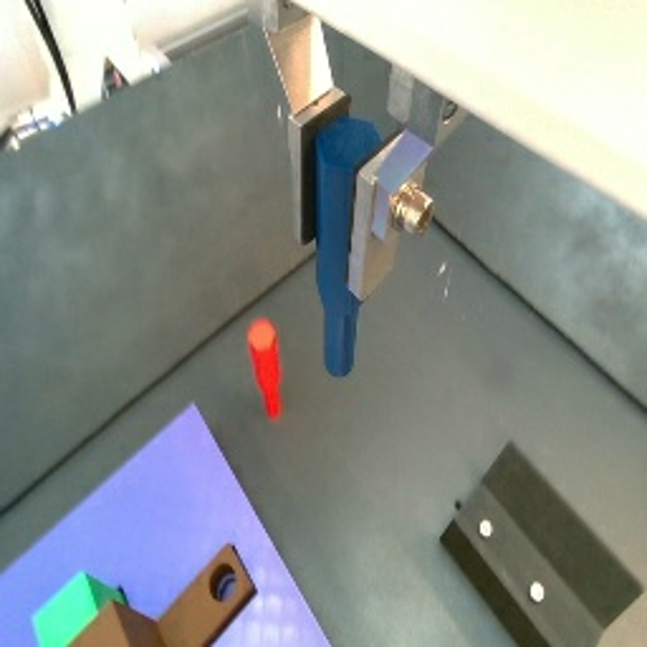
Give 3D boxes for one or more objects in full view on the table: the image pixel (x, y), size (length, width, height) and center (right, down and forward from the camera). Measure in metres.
red plastic peg: [264, 352]; [0.024, 0.022, 0.099]; [-0.051, 0.038, 0.366] m

